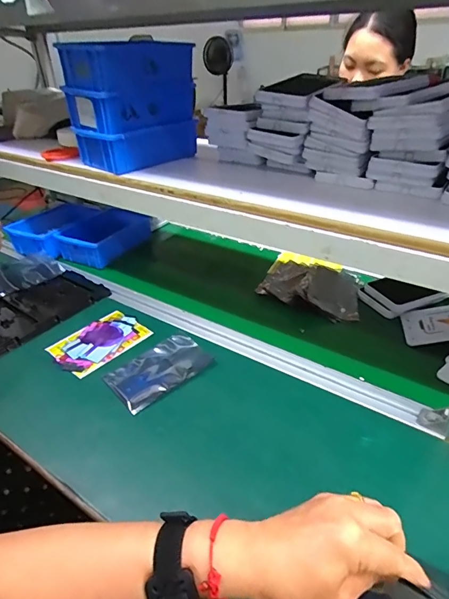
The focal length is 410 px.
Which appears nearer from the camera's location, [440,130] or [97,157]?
[440,130]

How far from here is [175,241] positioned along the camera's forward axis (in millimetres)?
1097

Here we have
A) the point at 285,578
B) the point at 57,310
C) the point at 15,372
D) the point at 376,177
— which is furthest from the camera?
the point at 57,310

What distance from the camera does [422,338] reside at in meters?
0.639

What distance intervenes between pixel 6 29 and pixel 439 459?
46.47 inches

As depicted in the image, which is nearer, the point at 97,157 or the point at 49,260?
the point at 97,157

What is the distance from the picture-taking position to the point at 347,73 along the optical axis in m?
1.027

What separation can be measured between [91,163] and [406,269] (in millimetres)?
535

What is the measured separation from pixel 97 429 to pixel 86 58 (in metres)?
0.520

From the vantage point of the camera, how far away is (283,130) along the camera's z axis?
61.7 cm

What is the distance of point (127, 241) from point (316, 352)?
49.8 centimetres

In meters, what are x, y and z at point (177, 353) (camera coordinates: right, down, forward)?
(-0.072, 0.083, 0.626)

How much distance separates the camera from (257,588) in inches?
10.75

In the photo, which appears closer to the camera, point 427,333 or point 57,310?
point 427,333

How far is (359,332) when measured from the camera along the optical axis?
2.246 feet

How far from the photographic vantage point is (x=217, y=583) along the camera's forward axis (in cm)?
27.5

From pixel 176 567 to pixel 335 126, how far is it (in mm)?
541

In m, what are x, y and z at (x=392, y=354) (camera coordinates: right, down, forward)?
(0.264, 0.086, 0.640)

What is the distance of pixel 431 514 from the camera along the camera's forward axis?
16.52 inches

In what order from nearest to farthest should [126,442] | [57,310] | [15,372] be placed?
[126,442] → [15,372] → [57,310]

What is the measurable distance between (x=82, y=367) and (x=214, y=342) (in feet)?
0.671

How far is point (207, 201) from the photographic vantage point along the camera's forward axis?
0.592 m

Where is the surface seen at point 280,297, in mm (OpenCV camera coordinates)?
(104, -3, 758)
